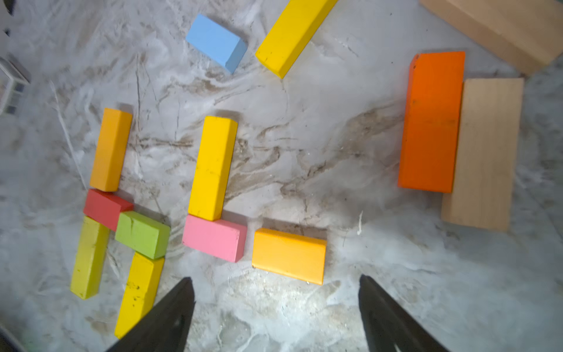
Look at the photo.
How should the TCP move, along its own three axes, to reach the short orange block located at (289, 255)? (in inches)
0.4in to the right / 1.5in down / 2.1in forward

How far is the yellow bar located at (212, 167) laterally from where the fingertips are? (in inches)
2.5in to the left

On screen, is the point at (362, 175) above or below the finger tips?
Above

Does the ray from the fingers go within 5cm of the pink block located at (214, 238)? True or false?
False

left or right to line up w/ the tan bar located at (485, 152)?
Right

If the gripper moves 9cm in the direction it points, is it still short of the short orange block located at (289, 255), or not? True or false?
False

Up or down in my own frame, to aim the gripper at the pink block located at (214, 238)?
Down

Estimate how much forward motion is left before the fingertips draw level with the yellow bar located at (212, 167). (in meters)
Approx. 0.105m

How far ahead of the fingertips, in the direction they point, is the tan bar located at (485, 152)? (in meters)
Approx. 0.057m

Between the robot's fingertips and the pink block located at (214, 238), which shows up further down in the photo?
The robot's fingertips

